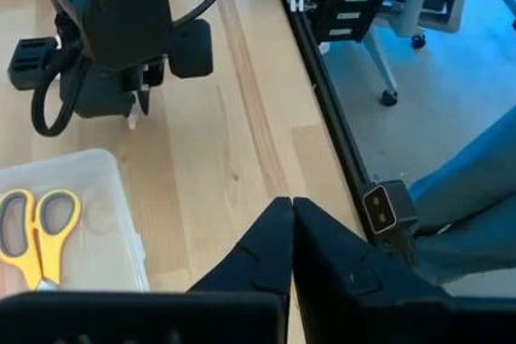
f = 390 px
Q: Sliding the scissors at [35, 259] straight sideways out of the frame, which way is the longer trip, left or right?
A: Right.
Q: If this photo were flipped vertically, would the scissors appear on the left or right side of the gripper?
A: Left.
